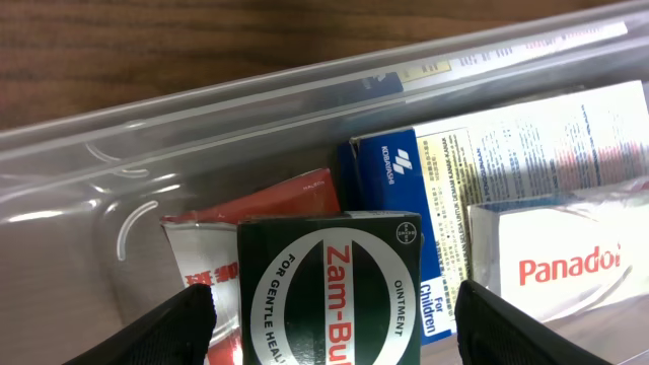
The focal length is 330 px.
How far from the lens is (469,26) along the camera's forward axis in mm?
191

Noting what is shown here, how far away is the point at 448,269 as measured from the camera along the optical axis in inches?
6.18

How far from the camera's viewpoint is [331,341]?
111mm

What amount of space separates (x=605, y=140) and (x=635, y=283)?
7.5cm

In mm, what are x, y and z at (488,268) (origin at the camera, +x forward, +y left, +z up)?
(143, -70, -37)

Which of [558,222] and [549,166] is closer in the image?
[558,222]

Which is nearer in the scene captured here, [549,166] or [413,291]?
[413,291]

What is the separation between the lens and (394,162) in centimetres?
15.2

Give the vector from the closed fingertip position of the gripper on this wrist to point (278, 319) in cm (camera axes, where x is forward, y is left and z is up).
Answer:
(1.2, 1.5, -1.1)

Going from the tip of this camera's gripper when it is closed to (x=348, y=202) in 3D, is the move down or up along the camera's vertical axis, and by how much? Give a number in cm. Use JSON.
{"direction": "up", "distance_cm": 2.4}

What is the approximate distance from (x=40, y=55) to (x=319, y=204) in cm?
14.4

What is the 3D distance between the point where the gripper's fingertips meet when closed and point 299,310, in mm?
18

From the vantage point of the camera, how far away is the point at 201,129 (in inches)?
6.34

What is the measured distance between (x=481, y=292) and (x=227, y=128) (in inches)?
5.17

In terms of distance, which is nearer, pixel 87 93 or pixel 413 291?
pixel 413 291

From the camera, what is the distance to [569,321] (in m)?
0.203

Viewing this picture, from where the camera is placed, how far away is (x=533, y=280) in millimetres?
135

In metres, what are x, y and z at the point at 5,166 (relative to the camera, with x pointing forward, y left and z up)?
(0.145, 0.143, 0.007)

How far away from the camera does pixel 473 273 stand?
0.515 ft

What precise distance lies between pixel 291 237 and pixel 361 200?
0.178ft

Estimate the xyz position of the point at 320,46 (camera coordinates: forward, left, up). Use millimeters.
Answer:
(173, 3, 72)

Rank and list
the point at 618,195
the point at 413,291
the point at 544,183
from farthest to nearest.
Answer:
1. the point at 544,183
2. the point at 618,195
3. the point at 413,291

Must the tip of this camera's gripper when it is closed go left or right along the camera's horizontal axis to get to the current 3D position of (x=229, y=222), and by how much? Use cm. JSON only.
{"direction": "left", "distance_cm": 3.6}

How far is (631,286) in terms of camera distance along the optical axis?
0.143m

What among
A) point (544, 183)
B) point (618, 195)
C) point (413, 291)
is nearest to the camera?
point (413, 291)

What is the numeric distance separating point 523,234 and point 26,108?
0.729ft

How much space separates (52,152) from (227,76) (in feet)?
0.284
